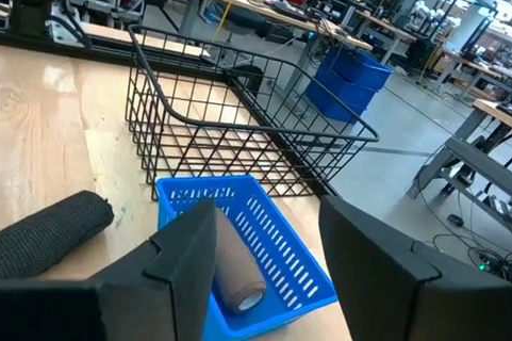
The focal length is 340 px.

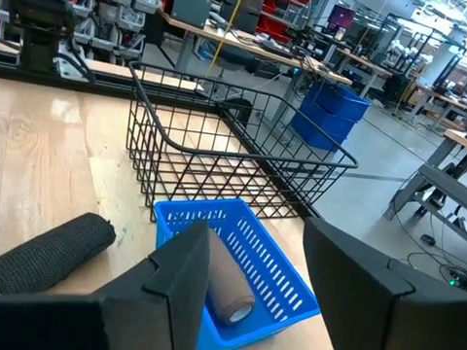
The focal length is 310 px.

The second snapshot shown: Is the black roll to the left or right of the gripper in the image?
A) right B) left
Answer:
B
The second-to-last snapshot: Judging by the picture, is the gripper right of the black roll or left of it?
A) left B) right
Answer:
B
